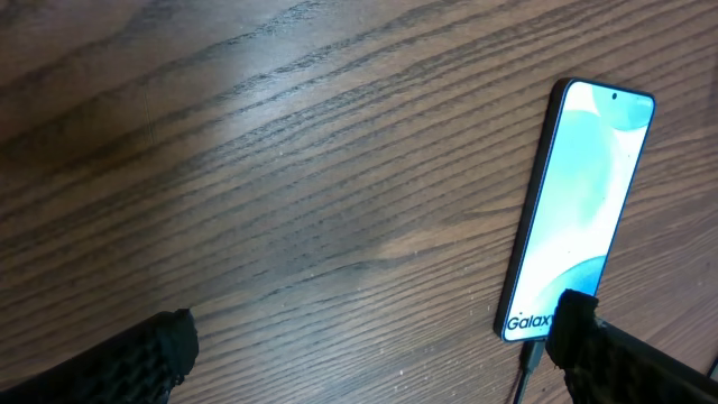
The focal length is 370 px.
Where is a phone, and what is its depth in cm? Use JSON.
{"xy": [599, 113], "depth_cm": 19.7}
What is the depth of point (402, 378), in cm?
21.0
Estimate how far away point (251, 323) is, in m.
0.166
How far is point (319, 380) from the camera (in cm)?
18.8
